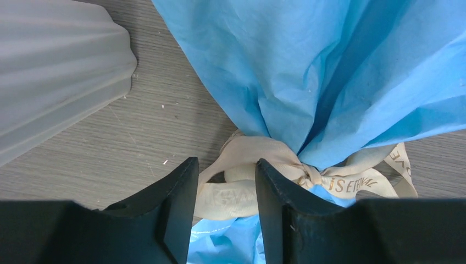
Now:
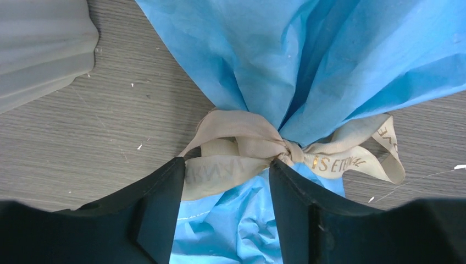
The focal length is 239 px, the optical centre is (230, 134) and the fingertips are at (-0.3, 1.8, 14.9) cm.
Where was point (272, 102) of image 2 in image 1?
[293, 129]
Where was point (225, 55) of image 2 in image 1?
[250, 85]
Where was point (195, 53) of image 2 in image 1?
[224, 83]
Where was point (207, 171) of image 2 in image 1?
[236, 195]
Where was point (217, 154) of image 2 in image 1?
[244, 180]
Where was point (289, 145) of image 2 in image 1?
[307, 169]
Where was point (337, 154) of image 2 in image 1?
[351, 176]
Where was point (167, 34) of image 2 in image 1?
[200, 66]
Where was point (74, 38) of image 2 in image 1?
[119, 68]
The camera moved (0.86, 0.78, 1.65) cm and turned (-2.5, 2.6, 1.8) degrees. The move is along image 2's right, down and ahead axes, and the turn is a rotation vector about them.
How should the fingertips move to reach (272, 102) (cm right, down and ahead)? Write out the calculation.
In image 1: (293, 129)
Lens distortion: small
With the camera's turn undone = (293, 129) rotated by (2.5, -2.6, -1.8) degrees = (281, 117)
Parallax in y = 117 − 102 = 15 px
Pixels from centre = 117 − 134 = -17 px
Depth = (focal length × move down − pixels from centre × move ahead) / parallax = (239 × 0.78 − (-17) × 1.65) / 15 = (186.42 − (-28.05)) / 15 = 214.47 / 15 = 14.3 cm
Right of the camera = (x − centre x) × depth / focal length = (272 − 230) × 14.3 / 239 = 2.5 cm
Down from the camera = (y − centre y) × depth / focal length = (102 − 134) × 14.3 / 239 = -1.9 cm
Offset = (right, down, depth) − fingertips = (2.5, -1.9, 14.3) − (-0.3, 1.8, 14.9) = (2.8, -3.7, -0.6) cm
If I closed now, would that point be between the fingertips? no
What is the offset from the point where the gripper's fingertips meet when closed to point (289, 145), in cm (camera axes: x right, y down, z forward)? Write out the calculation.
In image 1: (307, 169)
Lens distortion: small
With the camera's turn undone = (307, 169) rotated by (2.5, -2.6, -1.8) degrees = (296, 156)
Parallax in y = 156 − 145 = 11 px
Pixels from centre = 156 − 134 = 22 px
Depth = (focal length × move down − pixels from centre × move ahead) / parallax = (239 × 0.78 − 22 × 1.65) / 11 = (186.42 − 36.3) / 11 = 150.12 / 11 = 13.6 cm
Right of the camera = (x − centre x) × depth / focal length = (289 − 230) × 13.6 / 239 = 3.4 cm
Down from the camera = (y − centre y) × depth / focal length = (145 − 134) × 13.6 / 239 = 0.6 cm
Offset = (right, down, depth) − fingertips = (3.4, 0.6, 13.6) − (-0.3, 1.8, 14.9) = (3.7, -1.2, -1.3) cm
If I closed now, would that point be between the fingertips? no
